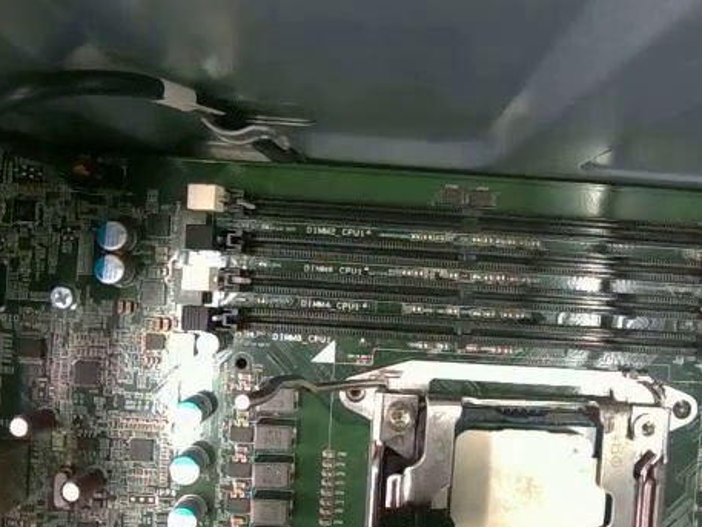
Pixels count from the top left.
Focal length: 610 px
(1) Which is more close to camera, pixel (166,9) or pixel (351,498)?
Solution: pixel (166,9)
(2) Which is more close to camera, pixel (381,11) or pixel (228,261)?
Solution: pixel (381,11)
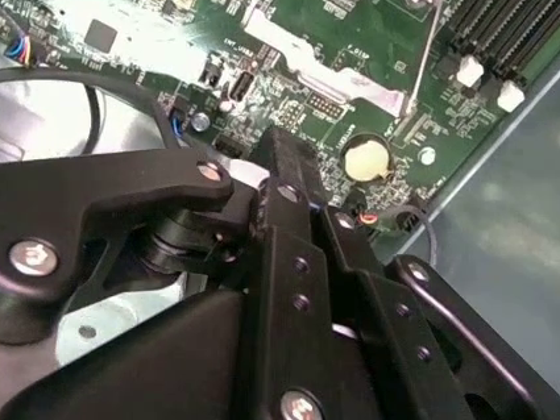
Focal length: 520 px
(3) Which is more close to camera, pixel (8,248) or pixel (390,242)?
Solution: pixel (8,248)
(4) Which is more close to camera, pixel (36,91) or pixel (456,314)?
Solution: pixel (456,314)
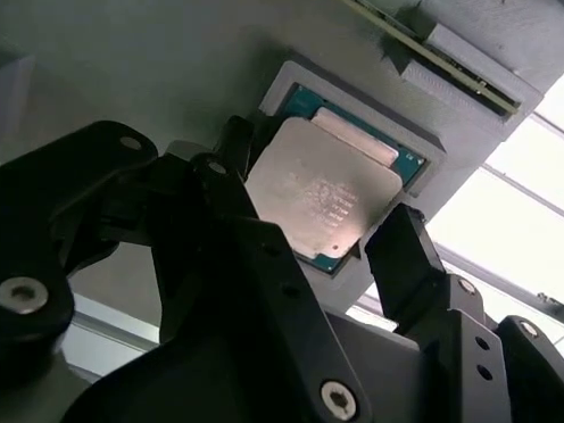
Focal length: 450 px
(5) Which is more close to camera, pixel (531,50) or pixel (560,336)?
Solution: pixel (531,50)
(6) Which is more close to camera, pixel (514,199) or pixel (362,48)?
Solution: pixel (362,48)
